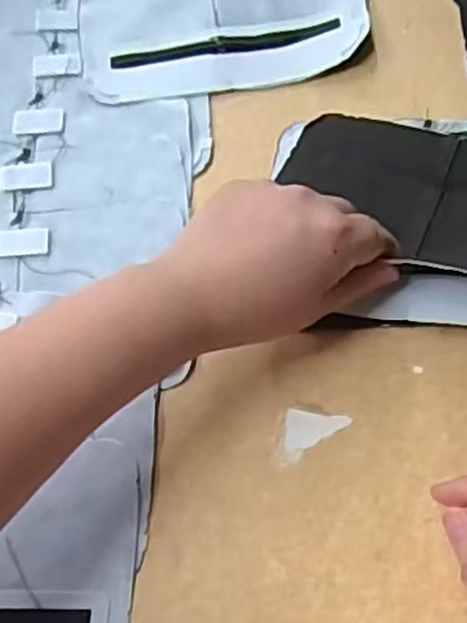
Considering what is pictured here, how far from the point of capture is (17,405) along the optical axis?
27.6cm

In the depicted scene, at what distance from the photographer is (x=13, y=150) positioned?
1.614 feet

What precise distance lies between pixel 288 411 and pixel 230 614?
0.361ft

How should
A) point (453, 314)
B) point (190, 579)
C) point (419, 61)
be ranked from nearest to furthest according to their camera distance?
point (190, 579)
point (453, 314)
point (419, 61)

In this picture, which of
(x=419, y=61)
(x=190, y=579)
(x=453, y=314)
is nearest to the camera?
(x=190, y=579)

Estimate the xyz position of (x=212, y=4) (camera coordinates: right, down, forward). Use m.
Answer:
(-0.013, -0.212, 0.534)

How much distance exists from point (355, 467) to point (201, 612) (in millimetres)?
108

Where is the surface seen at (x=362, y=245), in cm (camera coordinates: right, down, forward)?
(6.4, -3.1, 35.1)

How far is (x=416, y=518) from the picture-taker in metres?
0.343

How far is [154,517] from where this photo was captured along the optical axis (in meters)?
0.362

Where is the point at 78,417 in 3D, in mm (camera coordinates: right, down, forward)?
(-64, 45, 294)

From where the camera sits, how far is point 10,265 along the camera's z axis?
44.6cm

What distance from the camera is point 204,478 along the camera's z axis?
1.208ft

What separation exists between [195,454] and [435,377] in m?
0.137

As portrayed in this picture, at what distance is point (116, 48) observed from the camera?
526 millimetres

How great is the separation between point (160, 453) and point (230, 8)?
0.327m

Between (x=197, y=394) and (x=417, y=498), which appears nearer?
(x=417, y=498)

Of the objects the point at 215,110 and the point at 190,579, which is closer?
the point at 190,579

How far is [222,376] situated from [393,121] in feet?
0.659

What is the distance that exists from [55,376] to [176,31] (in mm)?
326

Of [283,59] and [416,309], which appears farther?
[283,59]

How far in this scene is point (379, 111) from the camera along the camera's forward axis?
1.558 ft

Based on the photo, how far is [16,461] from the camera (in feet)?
0.908
